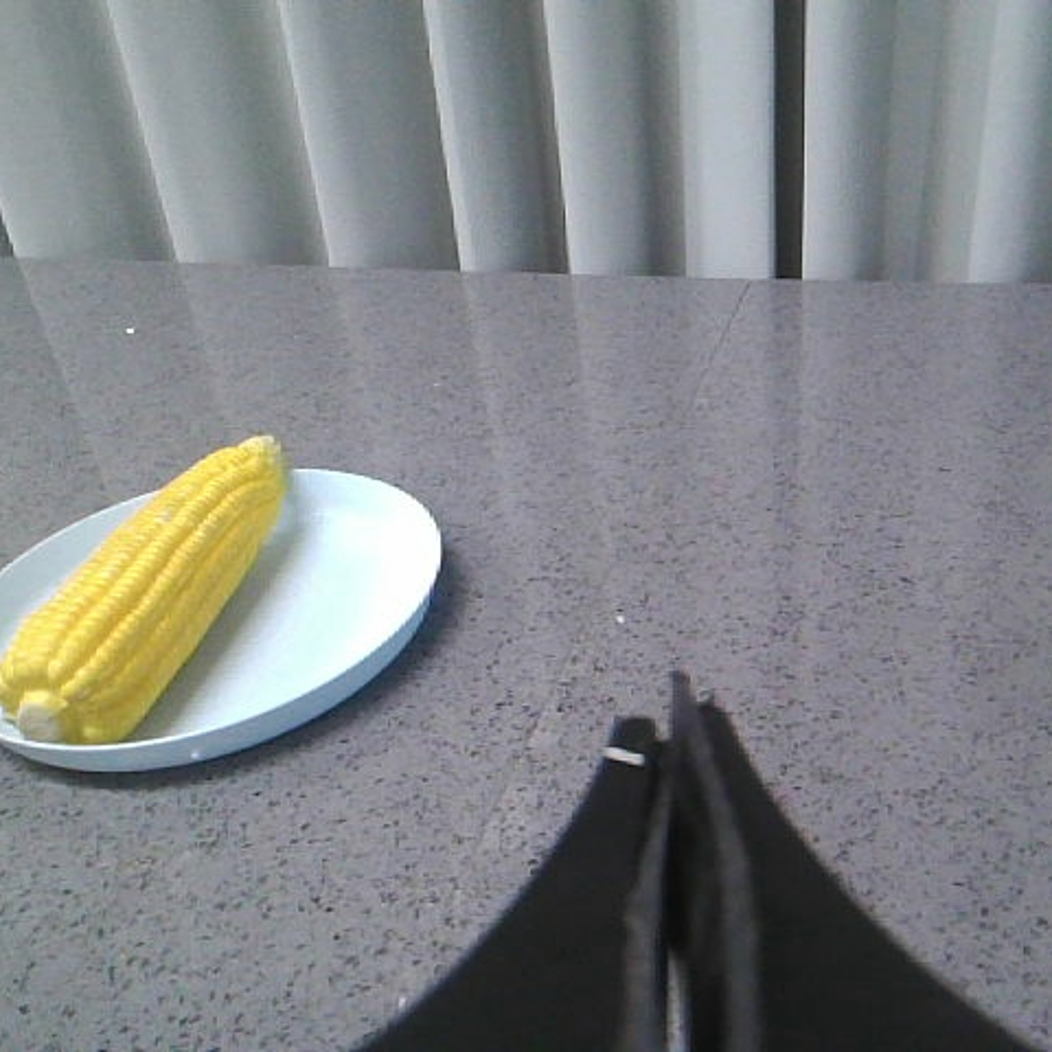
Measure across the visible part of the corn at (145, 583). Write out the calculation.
Actual span ≈ 4.9 cm
Edges: (104, 542), (200, 638)
Span in the image = √((200 − 104)² + (638 − 542)²) = 136 px
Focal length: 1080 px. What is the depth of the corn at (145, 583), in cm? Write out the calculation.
Distance from the camera = focal length × actual span ÷ span in the image = 1080 × 4.9 ÷ 136 = 38.9 cm
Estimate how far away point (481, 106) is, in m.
0.752
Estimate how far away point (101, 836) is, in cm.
34.7
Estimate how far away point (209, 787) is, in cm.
36.2
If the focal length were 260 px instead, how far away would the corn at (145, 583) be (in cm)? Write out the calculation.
Distance from the camera = focal length × actual span ÷ span in the image = 260 × 4.9 ÷ 136 = 9.4 cm
